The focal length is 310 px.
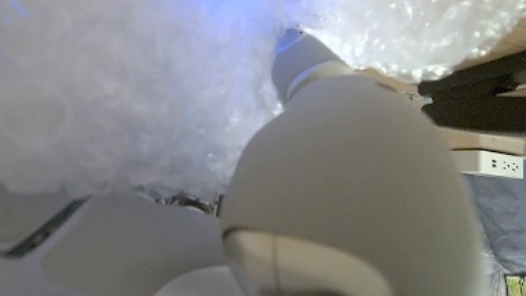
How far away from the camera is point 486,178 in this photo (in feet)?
2.69

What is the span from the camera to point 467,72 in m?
0.27

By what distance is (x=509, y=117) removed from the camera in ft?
0.81

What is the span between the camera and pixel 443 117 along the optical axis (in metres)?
0.29

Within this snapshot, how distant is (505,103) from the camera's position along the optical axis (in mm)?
250

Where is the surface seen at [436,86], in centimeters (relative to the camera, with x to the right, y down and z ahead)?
(14.9, -5.1, 29.3)

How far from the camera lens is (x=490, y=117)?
25.9 cm

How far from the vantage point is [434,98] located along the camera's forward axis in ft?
0.99

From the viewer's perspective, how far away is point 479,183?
31.95 inches

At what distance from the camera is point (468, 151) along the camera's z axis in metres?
0.73

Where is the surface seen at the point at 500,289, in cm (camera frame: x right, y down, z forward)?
(50.5, 28.2, 76.7)
